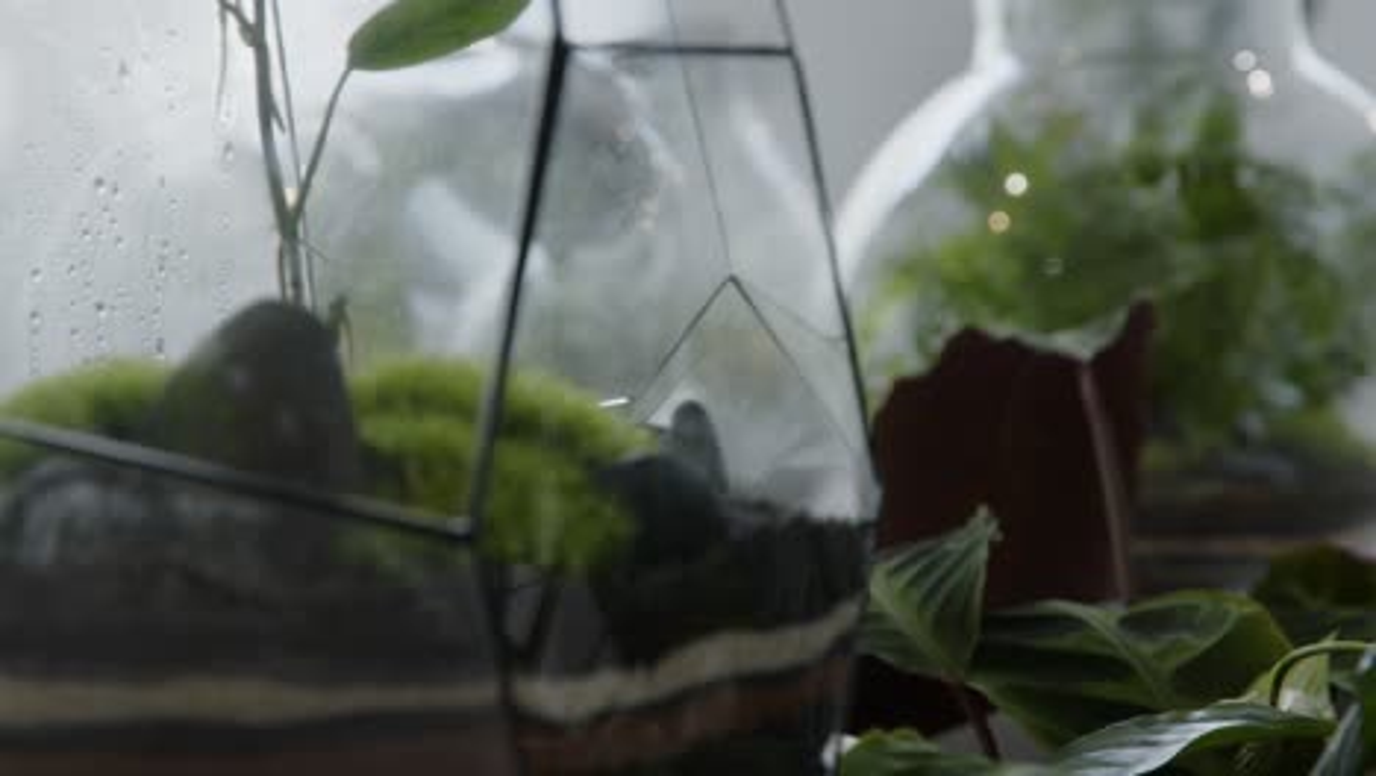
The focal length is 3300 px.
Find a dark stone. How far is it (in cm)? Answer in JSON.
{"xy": [266, 401], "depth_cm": 68.5}
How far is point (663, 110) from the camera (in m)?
0.751
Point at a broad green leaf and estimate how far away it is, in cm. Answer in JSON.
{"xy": [1121, 659], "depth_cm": 91.0}
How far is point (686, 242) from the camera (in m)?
0.754
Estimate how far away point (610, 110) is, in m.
0.735
